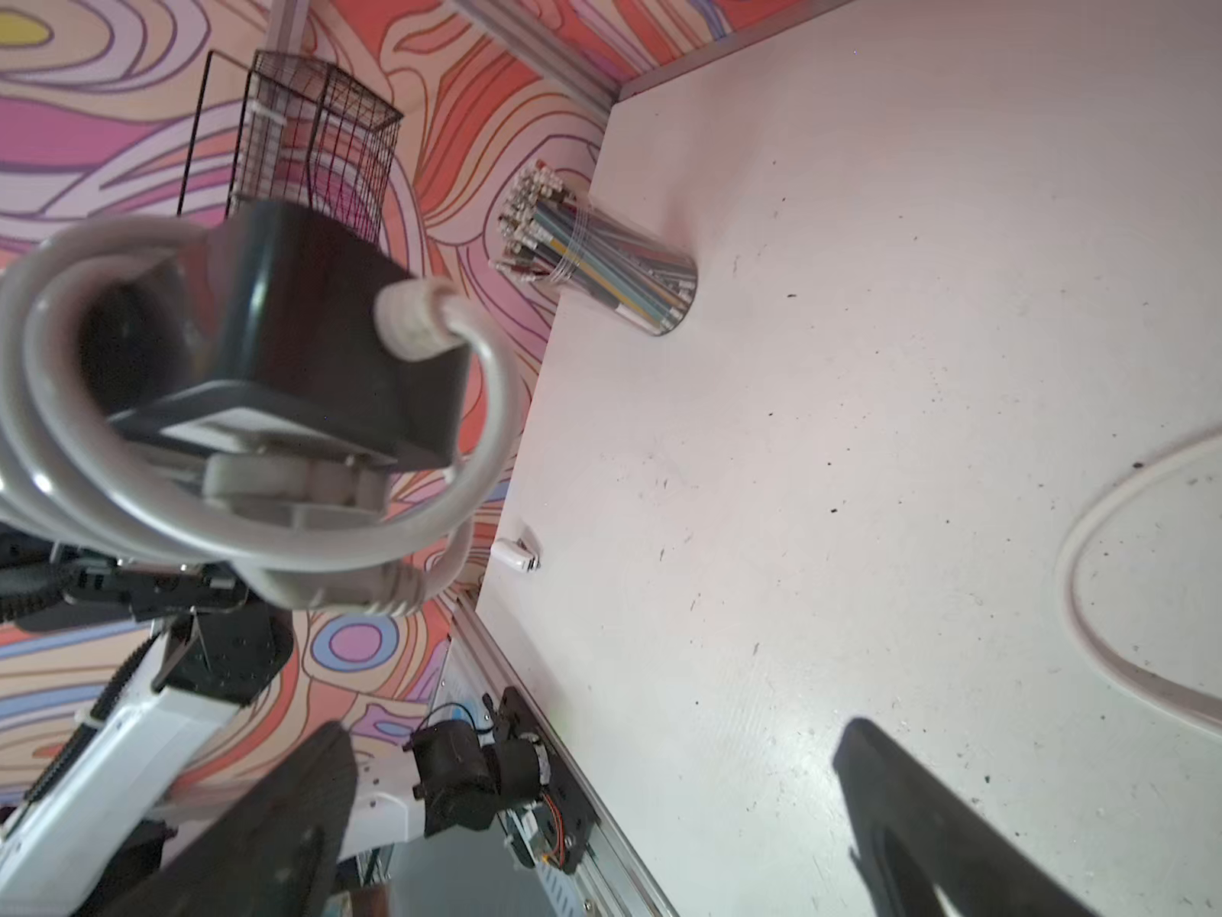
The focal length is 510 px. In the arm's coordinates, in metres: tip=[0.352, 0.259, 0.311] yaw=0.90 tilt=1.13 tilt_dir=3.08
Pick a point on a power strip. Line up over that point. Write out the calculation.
Power strip: at (313, 319)
Spot straight below the gripper: (1026, 702)
Gap right in the image: about -0.009 m
Gap up in the image: about 0.067 m
Image right, in the arm's axes = (cos(yaw), sin(yaw)) = (cos(0.90), sin(0.90)) = (0.622, 0.783)
Image up, in the arm's axes = (-sin(yaw), cos(yaw)) = (-0.783, 0.622)
Move = gap right * image right + gap up * image up = -0.009 * (0.622, 0.783) + 0.067 * (-0.783, 0.622) = (-0.058, 0.035) m
New position = tip + move = (0.352, 0.259) + (-0.058, 0.035) = (0.294, 0.294) m
Distance to move = sqrt((-0.058)^2 + 0.035^2) = 0.068 m
Lined up already (within 0.02 m)? 0.068 >= 0.02, so no
